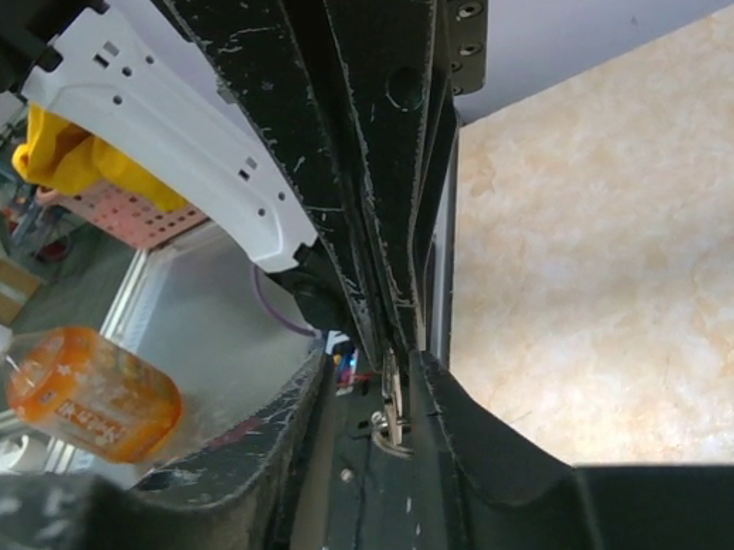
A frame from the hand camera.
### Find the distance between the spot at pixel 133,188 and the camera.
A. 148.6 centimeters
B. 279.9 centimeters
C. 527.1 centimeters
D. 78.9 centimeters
D

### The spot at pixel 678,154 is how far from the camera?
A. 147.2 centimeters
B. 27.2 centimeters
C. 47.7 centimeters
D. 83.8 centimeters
C

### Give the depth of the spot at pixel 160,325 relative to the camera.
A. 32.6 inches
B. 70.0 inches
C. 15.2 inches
A

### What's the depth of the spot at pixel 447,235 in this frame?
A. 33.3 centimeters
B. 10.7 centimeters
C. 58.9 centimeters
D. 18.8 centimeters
C

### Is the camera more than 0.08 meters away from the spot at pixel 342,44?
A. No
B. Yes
B

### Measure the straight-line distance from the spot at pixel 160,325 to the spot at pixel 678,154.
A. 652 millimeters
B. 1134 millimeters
A

